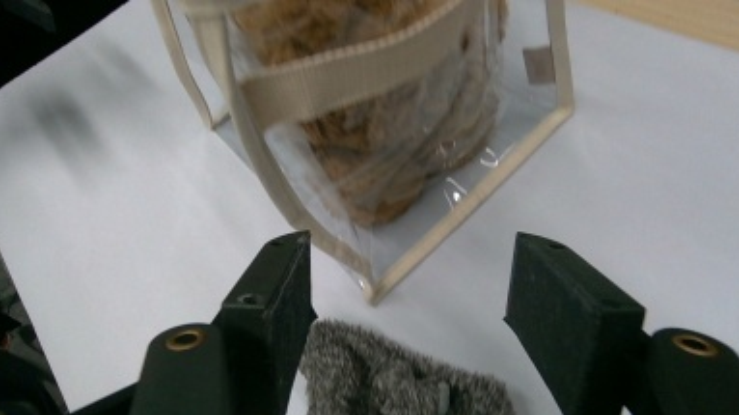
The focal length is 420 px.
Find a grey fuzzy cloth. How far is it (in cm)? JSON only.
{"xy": [400, 410], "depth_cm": 20.8}
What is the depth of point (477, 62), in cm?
22.5
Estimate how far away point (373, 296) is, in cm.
26.7
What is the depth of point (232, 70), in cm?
14.6
